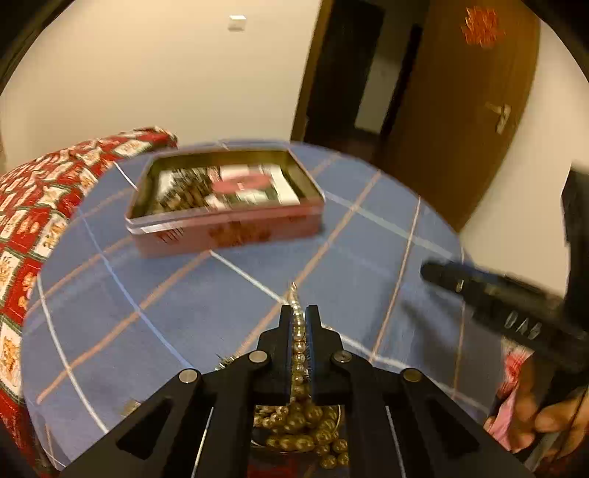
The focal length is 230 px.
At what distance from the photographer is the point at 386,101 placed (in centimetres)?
250.2

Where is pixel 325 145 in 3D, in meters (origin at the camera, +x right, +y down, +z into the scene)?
(0.346, -1.294, 2.486)

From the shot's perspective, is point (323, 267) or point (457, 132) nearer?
point (323, 267)

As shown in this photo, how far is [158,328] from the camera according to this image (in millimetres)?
149

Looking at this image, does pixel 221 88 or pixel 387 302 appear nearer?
pixel 387 302

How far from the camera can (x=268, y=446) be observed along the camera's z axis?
3.82 inches

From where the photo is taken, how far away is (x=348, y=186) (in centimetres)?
34.5

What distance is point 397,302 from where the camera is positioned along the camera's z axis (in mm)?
206

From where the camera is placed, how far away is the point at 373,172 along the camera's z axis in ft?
1.297

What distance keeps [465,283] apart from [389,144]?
187.8 cm

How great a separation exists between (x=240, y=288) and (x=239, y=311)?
0.023 metres

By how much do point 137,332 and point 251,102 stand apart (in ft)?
4.588

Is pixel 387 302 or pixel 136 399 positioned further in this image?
pixel 387 302

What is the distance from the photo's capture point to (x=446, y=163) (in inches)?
40.20

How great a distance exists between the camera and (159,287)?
6.82 inches

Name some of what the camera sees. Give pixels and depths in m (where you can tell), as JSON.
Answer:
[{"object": "gold bead necklace", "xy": [298, 345]}, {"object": "open pink tin", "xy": [228, 232], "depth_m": 0.205}, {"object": "blue checked tablecloth", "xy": [206, 294], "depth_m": 0.180}]

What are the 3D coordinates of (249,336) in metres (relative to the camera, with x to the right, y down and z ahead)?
(-0.037, 0.064, 0.163)

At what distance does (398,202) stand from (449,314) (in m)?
0.204
